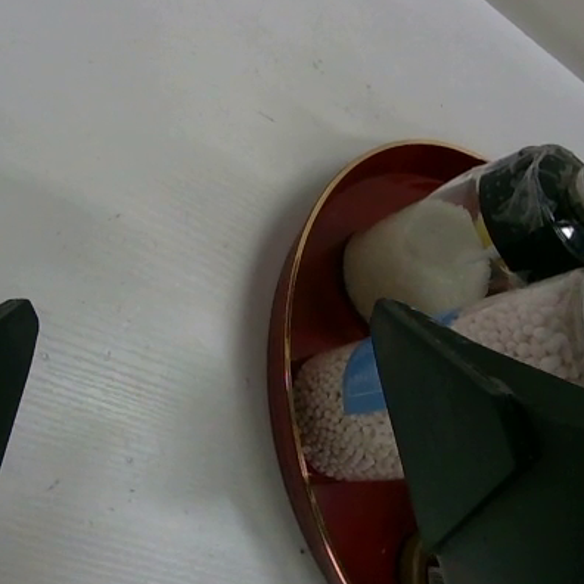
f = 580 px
Relative to my gripper, is the tray at [356, 524] on the left or the right?
right
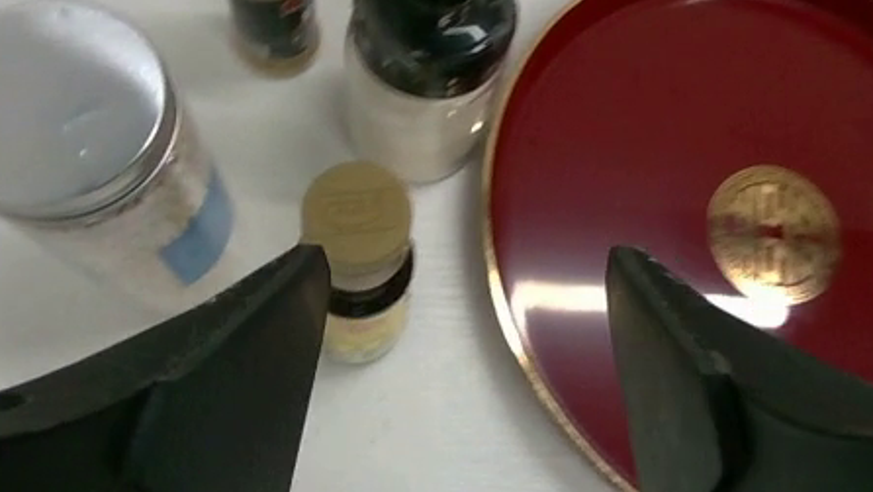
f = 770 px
Relative to my gripper, is the silver-capped jar at [57, 124] on the left or the right?
left
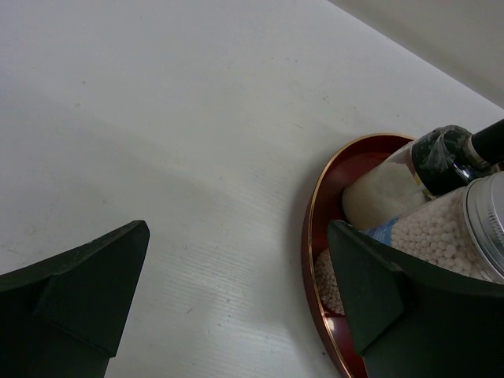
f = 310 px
Relative to my gripper, is the bead jar at [453, 231] on the left or the right?
right
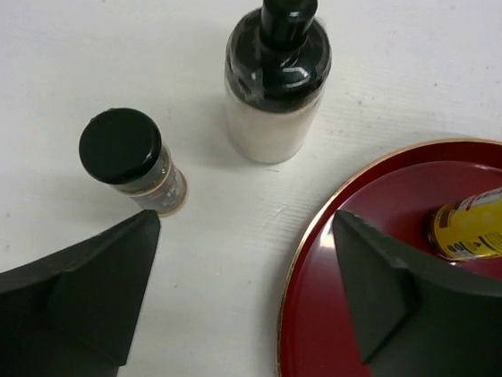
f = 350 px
Relative to my gripper, is the black-capped spice bottle at [278, 53] on the left or the right?
right
